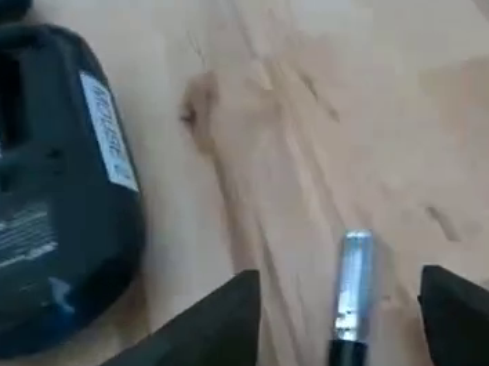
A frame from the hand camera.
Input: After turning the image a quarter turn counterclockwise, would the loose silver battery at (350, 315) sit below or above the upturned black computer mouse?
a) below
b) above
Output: b
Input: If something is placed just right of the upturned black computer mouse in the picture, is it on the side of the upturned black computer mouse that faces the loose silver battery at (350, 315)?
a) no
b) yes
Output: b
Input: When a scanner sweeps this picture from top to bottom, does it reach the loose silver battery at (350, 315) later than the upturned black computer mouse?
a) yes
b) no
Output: a
